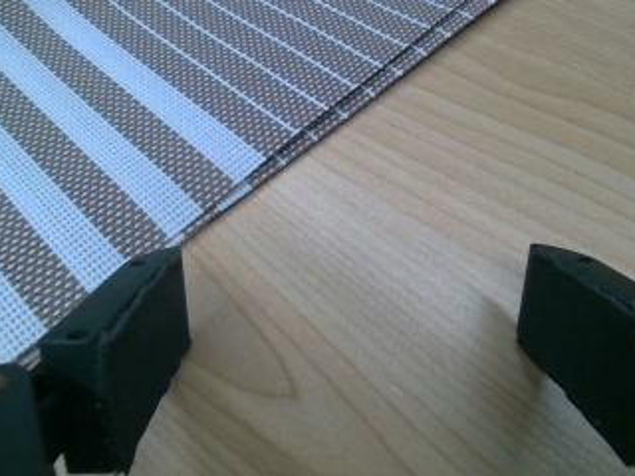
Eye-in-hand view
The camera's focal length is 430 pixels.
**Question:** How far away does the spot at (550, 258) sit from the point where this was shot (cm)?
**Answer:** 8.0 centimeters.

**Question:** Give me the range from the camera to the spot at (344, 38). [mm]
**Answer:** 155 millimeters.

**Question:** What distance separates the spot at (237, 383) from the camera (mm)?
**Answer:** 97 millimeters.

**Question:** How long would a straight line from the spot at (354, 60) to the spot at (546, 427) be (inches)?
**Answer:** 4.8 inches.

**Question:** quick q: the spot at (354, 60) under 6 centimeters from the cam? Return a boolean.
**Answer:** False

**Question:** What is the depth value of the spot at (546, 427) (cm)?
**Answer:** 9.3 centimeters.

